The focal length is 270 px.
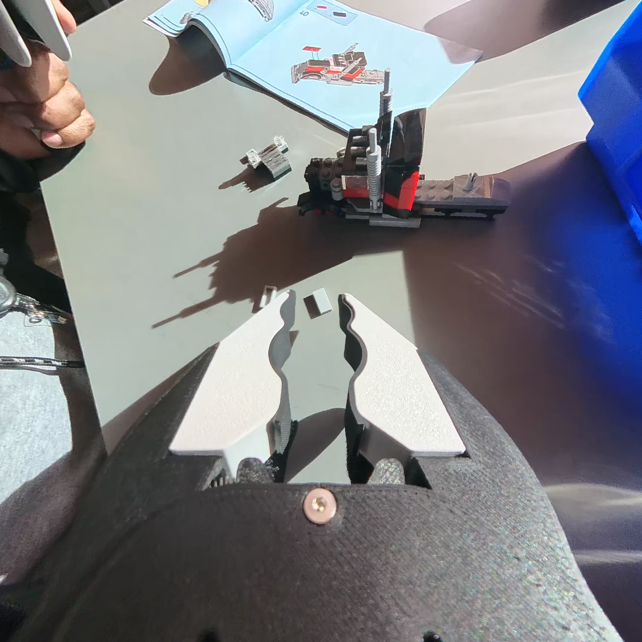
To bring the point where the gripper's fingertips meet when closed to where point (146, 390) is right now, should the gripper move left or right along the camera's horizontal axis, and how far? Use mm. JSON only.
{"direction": "left", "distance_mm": 110}

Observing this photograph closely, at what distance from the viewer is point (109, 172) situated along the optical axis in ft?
0.811

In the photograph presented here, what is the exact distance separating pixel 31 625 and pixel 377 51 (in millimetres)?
363

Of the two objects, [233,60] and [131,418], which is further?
[233,60]

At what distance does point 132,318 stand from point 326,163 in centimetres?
17.0

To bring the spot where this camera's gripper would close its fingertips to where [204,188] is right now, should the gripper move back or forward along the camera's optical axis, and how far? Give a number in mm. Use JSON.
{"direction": "forward", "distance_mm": 69}

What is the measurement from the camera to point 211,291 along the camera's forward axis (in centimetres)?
18.9

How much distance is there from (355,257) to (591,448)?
15.6 centimetres

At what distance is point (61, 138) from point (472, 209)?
34.2cm

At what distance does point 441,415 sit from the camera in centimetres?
7.3

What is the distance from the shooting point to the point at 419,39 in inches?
9.38

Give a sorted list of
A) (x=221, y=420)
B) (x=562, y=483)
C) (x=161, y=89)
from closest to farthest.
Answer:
(x=221, y=420), (x=562, y=483), (x=161, y=89)

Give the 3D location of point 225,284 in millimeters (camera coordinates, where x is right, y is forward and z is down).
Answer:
(-67, 189, -25)

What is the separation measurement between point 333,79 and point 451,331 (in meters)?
0.244

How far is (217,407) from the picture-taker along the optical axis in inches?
2.87

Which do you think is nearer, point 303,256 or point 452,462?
point 452,462

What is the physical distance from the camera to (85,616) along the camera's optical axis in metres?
0.038

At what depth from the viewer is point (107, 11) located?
1.145 ft

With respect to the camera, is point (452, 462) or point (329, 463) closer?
point (452, 462)

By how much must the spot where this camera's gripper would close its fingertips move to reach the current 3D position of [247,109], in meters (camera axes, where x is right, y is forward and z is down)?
(-0.065, 0.092, -0.178)

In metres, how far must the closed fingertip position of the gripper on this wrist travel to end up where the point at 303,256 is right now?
0.046

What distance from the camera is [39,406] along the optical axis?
0.183 m

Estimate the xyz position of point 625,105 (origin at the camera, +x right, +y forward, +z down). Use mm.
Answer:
(153, 135, -108)

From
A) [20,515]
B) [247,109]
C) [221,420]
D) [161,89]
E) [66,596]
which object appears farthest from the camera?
[161,89]

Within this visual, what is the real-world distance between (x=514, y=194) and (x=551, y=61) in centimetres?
13.1

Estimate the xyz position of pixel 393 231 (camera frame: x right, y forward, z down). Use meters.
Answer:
(0.049, 0.182, -0.061)

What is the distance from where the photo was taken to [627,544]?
0.376 ft
